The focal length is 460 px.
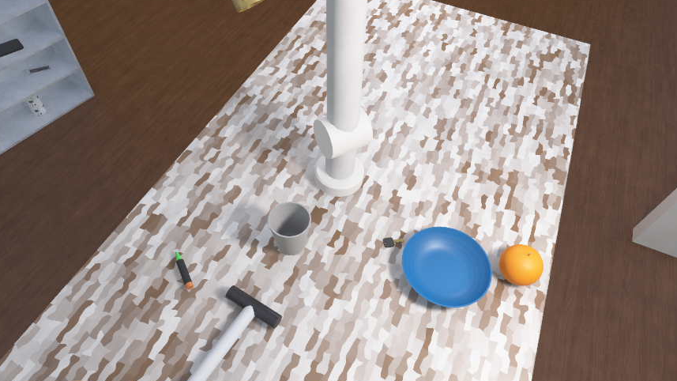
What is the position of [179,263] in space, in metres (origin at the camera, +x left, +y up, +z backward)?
(0.309, -0.142, -0.884)

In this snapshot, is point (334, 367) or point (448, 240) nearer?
point (334, 367)

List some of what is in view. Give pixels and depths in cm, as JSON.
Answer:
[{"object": "hammer", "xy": [231, 335], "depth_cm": 79.5}, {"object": "cup", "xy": [290, 225], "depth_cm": 94.0}, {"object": "marker", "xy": [183, 272], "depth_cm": 87.3}, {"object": "bowl", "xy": [446, 266], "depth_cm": 92.4}]

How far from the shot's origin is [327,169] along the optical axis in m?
1.000

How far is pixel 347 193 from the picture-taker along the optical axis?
1.010m

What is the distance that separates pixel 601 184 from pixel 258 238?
1633mm

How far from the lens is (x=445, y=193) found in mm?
1041

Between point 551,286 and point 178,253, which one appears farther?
point 551,286

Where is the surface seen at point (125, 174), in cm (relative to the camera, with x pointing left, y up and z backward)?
(86.7, 6.6, -184.4)

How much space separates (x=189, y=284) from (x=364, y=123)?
0.458 meters

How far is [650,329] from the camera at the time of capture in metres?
1.571

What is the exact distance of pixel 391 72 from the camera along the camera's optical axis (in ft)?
4.225

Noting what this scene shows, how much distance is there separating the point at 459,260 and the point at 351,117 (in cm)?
36.6

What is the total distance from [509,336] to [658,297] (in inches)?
45.44

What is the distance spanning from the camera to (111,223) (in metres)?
1.704

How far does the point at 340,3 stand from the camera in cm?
69.2

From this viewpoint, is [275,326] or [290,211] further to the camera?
[290,211]

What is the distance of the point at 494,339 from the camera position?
84.3cm
